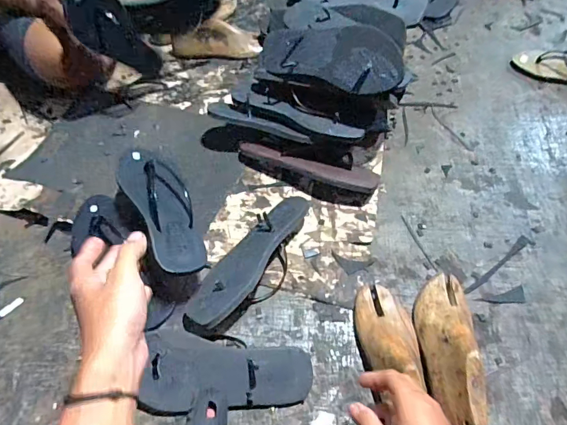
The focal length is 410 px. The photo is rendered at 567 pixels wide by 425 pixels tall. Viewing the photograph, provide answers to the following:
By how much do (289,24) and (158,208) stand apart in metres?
0.412

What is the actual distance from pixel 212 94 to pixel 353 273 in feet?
1.666

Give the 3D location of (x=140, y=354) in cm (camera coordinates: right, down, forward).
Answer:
(-11.5, 11.5, 33.3)

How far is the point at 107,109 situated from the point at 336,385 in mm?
718

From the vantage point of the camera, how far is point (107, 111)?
884 millimetres

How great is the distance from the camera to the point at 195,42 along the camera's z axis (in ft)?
3.185

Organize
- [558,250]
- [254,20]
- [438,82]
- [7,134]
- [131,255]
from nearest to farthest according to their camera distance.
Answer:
[131,255] < [558,250] < [7,134] < [438,82] < [254,20]

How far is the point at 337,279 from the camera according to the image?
65.1 centimetres

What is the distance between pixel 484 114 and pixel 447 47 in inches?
9.91

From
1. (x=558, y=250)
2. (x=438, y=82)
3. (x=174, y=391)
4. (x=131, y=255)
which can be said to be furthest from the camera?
(x=438, y=82)

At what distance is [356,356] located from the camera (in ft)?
1.941

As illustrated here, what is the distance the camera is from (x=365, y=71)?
0.644 m

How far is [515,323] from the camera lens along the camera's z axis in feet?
2.035

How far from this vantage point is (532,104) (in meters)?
0.898

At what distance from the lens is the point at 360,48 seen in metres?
0.641

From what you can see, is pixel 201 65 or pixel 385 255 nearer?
pixel 385 255

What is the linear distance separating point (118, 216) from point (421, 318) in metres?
0.504

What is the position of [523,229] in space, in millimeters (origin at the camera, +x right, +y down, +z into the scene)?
(428, 31, 717)

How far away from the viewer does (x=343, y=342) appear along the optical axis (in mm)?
604

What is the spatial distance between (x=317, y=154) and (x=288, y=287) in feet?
0.819

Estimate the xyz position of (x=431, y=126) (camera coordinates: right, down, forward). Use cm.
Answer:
(31.5, -18.3, 86.0)

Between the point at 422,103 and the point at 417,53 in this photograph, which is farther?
the point at 417,53

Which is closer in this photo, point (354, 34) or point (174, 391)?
point (174, 391)
